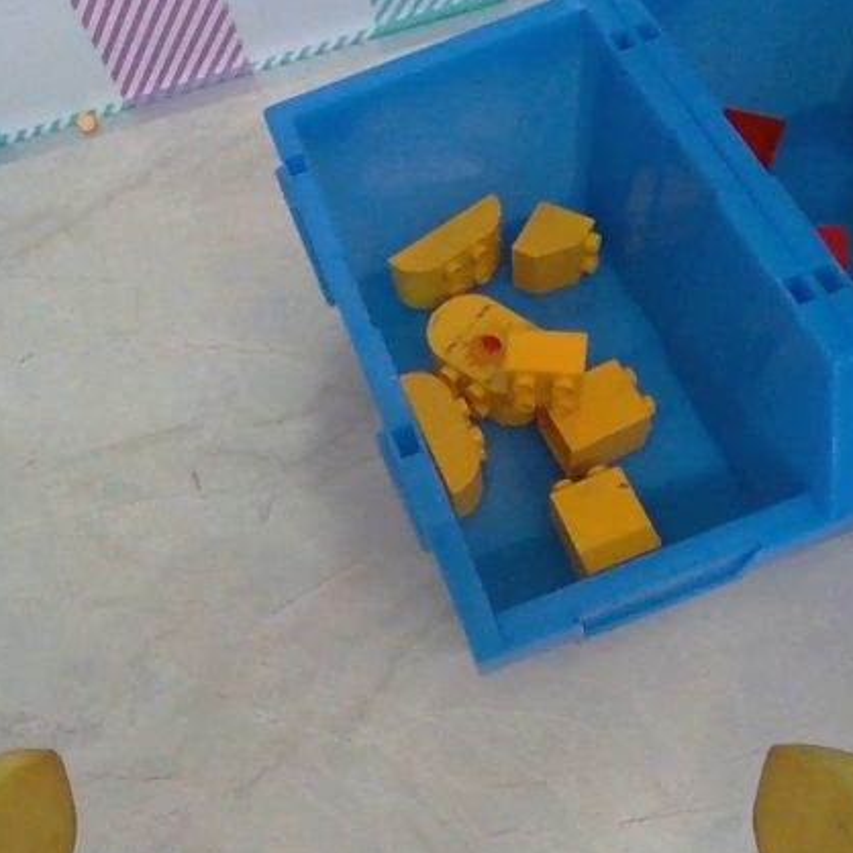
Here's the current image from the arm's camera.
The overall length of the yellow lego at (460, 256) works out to 60 mm.
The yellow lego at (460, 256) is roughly 33 mm across.
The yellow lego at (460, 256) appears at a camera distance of 395 mm.
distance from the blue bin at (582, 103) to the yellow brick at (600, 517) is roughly 192 mm
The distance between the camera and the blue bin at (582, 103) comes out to 365 mm.
